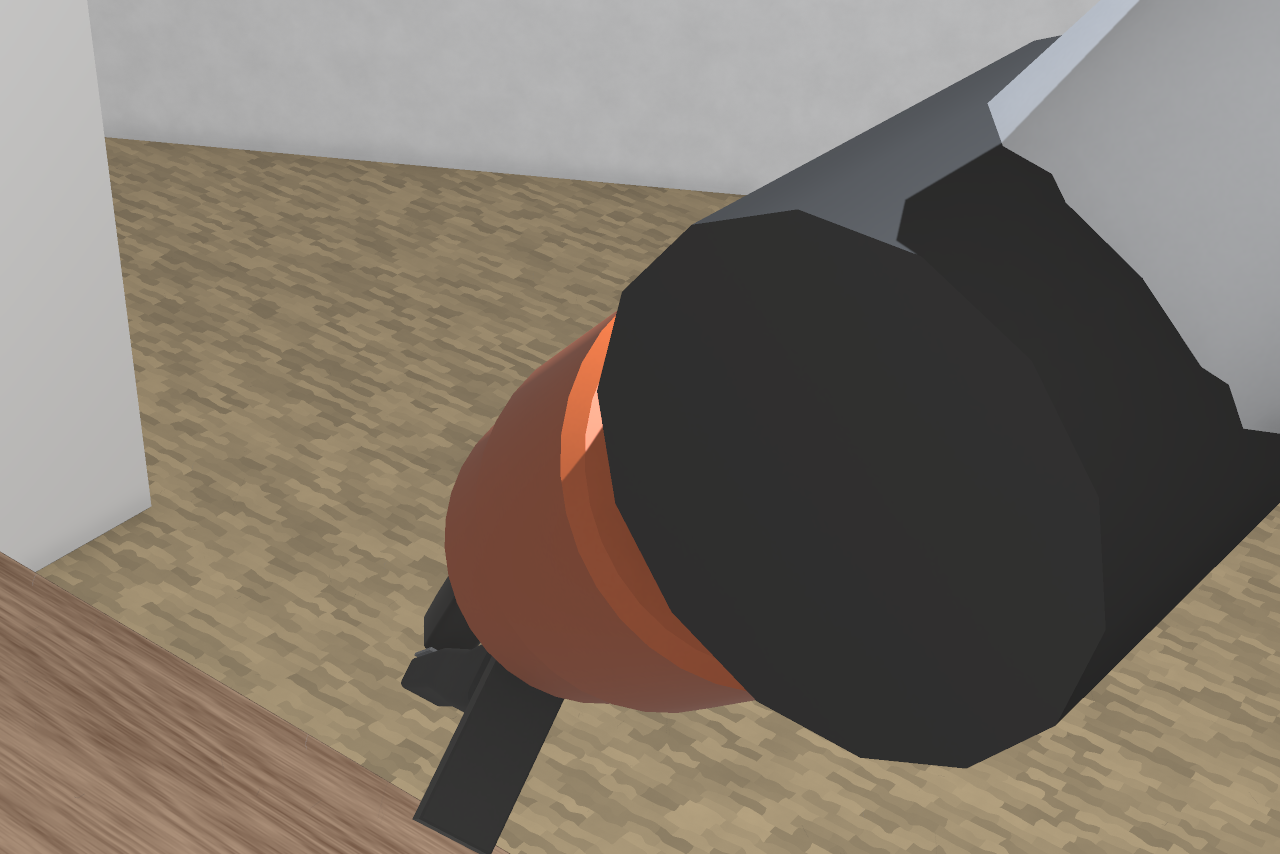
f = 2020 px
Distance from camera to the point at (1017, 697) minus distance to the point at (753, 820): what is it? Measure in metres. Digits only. -1.76
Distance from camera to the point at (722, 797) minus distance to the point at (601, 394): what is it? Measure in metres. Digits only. 1.76
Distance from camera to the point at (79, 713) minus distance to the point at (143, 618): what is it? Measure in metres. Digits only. -1.28
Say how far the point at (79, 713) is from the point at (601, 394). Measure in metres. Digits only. 0.76
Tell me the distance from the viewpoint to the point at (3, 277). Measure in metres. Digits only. 2.10
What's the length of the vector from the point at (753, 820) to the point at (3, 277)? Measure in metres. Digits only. 0.95
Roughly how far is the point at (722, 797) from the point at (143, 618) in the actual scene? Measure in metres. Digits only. 0.69
